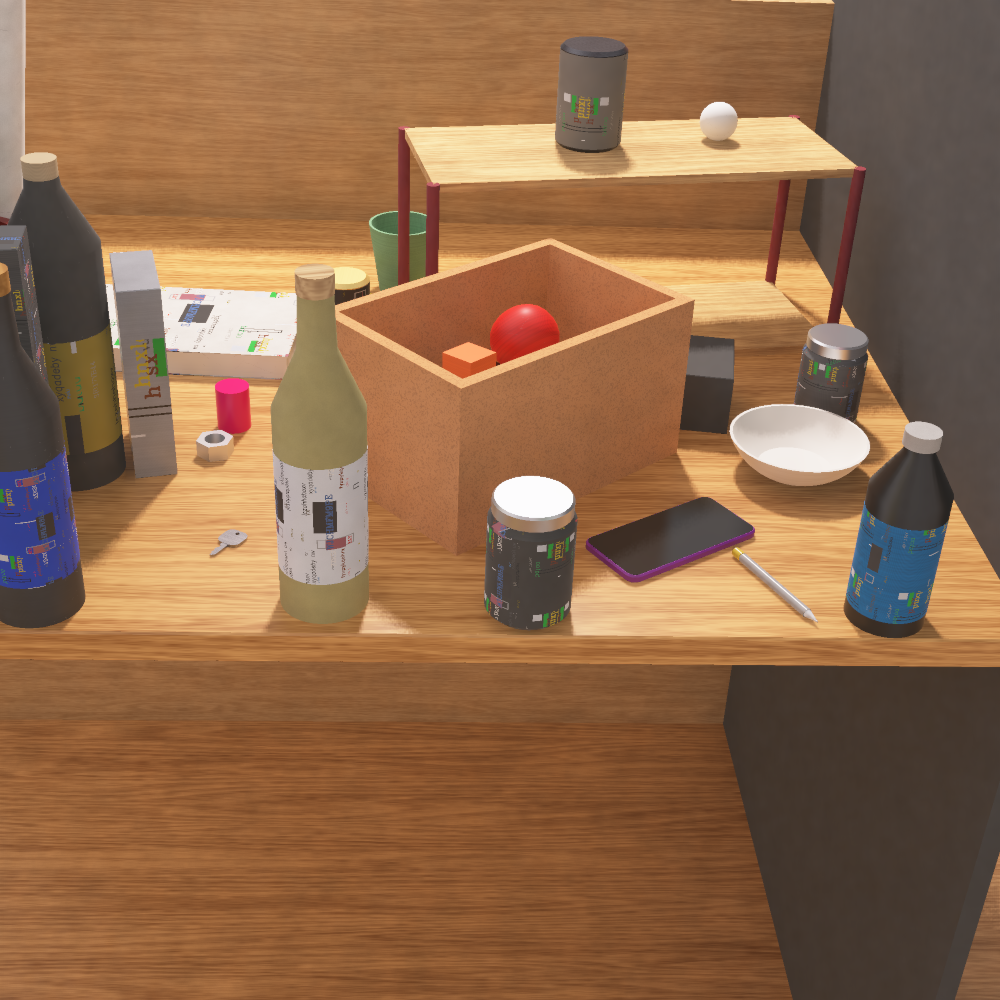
**Question:** Estimate the camera's range to the point at (665, 130).
(A) 3.22m
(B) 1.67m
(C) 6.18m
**Answer:** (B)

**Question:** Estimate the camera's range to the ball @ (718, 121).
(A) 2.71m
(B) 0.97m
(C) 1.62m
(D) 4.52m
**Answer:** (C)

**Question:** Estimate the camera's range to the jar @ (833, 369).
(A) 1.49m
(B) 2.93m
(C) 0.76m
**Answer:** (A)

